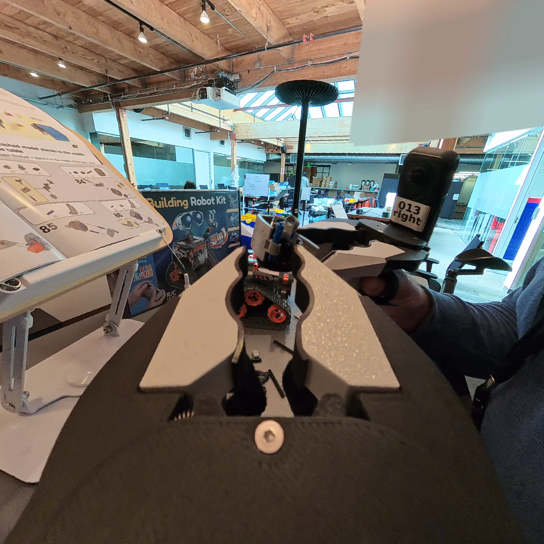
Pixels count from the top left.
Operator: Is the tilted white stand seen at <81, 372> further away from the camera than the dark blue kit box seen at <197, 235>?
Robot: no
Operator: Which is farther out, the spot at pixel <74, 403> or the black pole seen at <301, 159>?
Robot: The black pole seen at <301, 159> is further away.
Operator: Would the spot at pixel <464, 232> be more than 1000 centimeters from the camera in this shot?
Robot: no
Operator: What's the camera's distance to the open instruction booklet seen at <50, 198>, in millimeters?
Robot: Close to 240 millimeters.
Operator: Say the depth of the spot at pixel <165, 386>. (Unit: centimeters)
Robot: Depth: 6.2 centimeters.
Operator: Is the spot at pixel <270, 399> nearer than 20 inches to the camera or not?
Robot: yes
